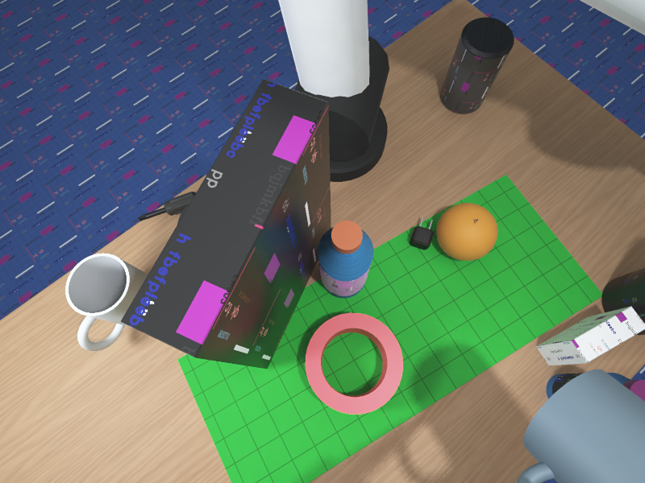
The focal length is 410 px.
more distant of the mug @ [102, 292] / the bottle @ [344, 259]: mug
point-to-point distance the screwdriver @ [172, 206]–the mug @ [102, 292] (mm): 142
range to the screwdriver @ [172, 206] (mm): 570
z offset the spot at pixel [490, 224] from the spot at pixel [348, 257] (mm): 90
